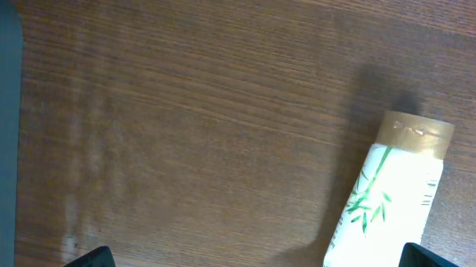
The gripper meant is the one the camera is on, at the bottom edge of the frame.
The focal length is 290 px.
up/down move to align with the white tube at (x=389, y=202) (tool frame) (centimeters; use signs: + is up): -4.7
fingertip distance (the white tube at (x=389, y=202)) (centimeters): 14.7
